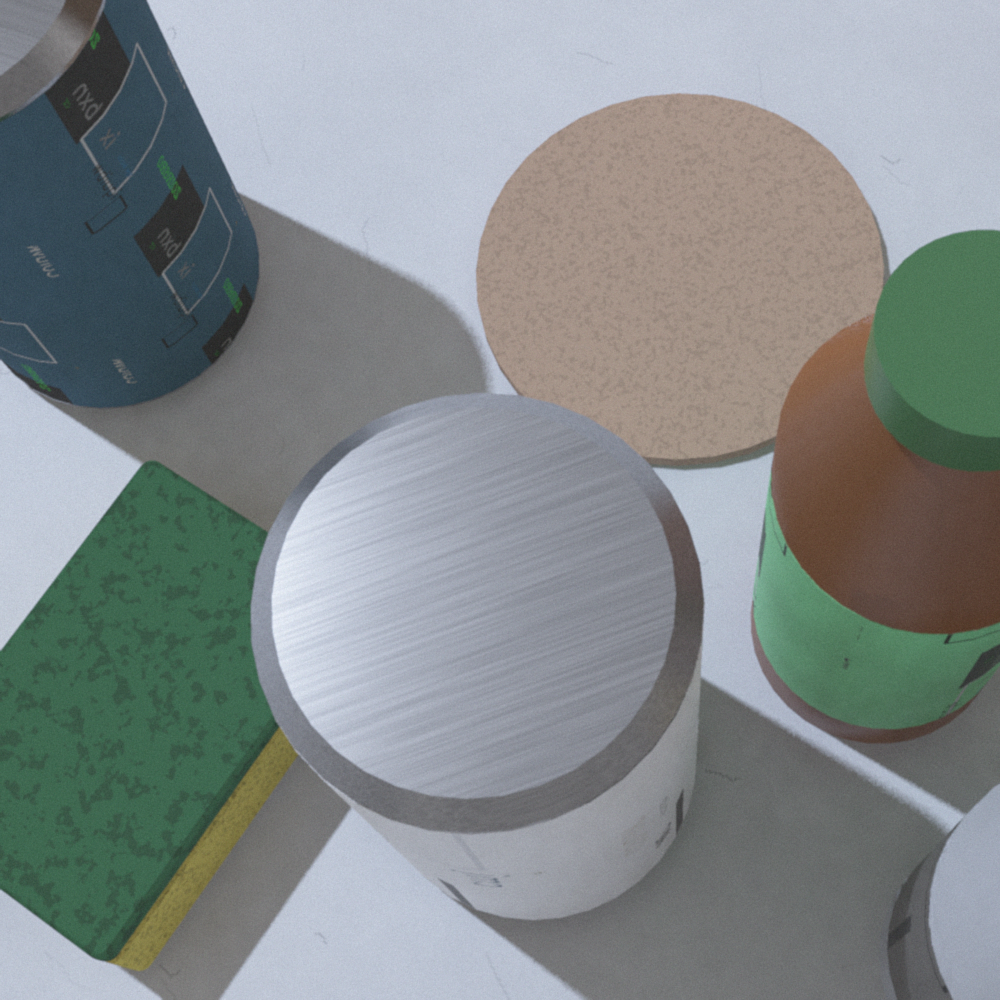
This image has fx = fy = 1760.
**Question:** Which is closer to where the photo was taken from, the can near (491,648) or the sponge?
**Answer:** can

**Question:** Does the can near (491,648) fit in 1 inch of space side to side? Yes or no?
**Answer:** No.

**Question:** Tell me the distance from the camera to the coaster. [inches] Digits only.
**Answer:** 15.5

